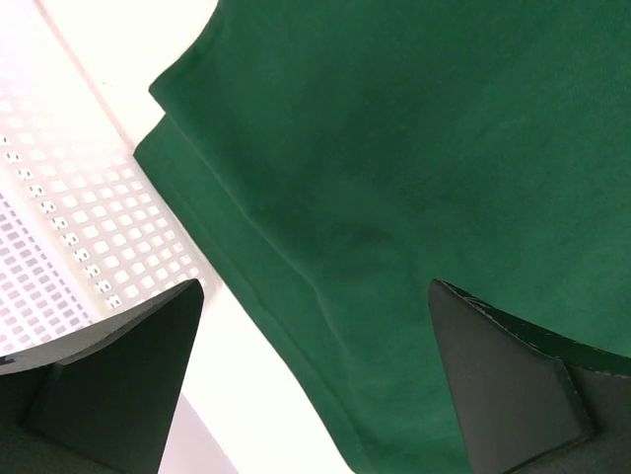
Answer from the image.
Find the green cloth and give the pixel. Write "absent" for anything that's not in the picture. [414, 178]
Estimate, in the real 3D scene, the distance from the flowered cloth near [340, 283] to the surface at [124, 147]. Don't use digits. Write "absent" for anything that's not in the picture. absent
